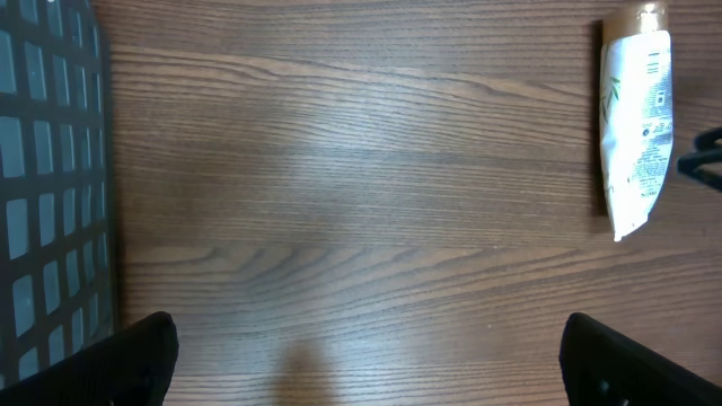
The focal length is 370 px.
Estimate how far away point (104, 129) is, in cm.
26.9
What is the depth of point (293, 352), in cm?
34.3
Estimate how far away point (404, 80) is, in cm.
32.6
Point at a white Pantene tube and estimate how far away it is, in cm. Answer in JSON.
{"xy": [635, 91], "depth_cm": 32.6}
